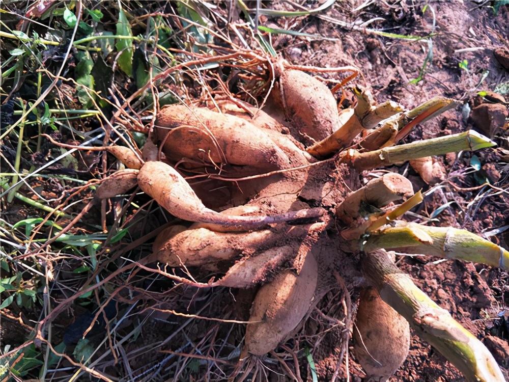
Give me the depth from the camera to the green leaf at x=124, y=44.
Estimated at 72.6 centimeters.
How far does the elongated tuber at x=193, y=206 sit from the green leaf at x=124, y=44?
Around 27.7 centimeters, point to point.
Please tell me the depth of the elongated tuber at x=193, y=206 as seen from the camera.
The elongated tuber at x=193, y=206 sits about 57.5 centimeters away.
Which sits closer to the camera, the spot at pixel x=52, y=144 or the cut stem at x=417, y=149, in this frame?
The cut stem at x=417, y=149 is the nearer one.
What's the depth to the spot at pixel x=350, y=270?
I'd estimate 63.5 centimeters.
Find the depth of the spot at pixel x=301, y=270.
That's 60.6 centimeters.
